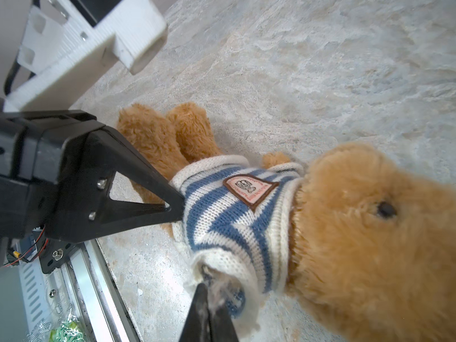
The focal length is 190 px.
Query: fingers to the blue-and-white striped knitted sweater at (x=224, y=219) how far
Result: It measures 4.5 cm.
